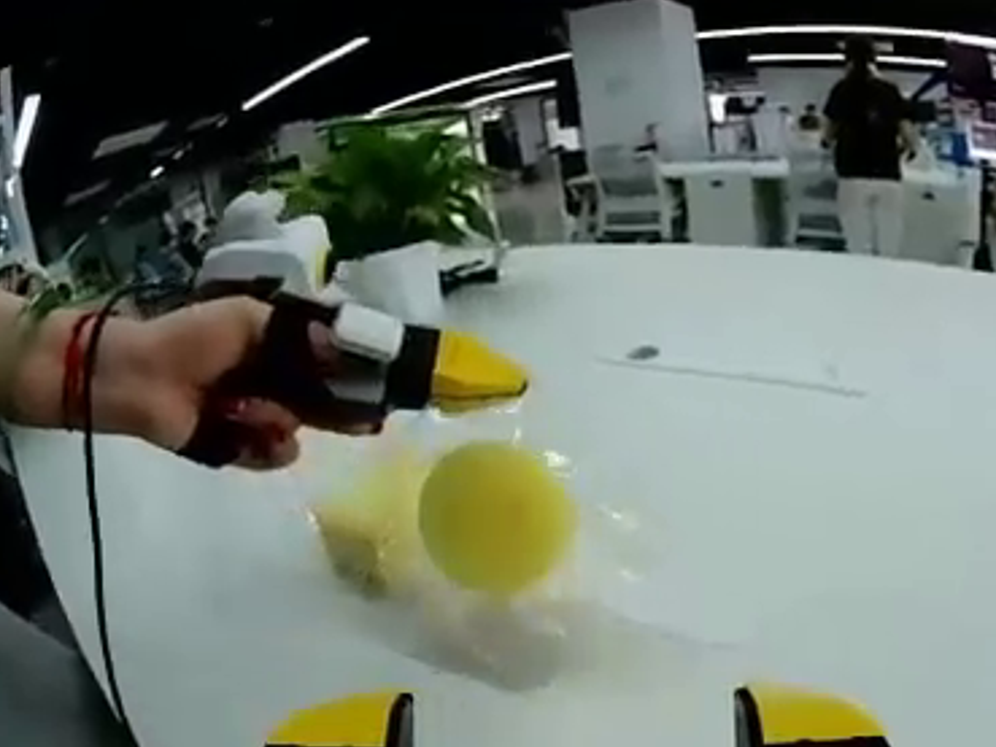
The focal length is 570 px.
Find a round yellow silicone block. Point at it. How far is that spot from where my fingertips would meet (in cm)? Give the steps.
Where the fingertips would meet: at (621, 679), depth ≈ 12.8 cm
Round yellow silicone block: at (495, 511), depth ≈ 27.5 cm
Forward = object depth − fingertip depth = 27.5 − 12.8 = 14.7 cm
Right of the fingertips ≈ -5.0 cm
Down from the fingertips ≈ -2.4 cm
Total distance = √(forward² + right² + down²) = √(14.7² + (-5.0)² + (-2.4)²) = 15.7 cm
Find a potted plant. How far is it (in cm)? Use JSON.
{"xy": [398, 192], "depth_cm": 75.9}
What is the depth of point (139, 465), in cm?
59.9
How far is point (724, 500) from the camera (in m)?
0.392
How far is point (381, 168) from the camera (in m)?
0.737
